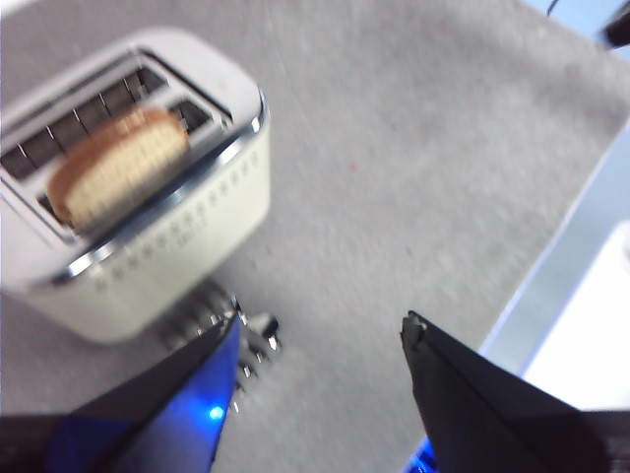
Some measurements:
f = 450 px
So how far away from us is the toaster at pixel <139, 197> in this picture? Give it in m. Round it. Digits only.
0.33

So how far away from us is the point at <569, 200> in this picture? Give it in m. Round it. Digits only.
0.58

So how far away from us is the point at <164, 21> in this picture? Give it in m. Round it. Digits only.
0.65

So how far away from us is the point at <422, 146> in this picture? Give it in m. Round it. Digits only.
0.60

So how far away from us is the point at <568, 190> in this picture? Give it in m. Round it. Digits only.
0.59

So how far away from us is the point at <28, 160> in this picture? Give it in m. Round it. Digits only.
0.35

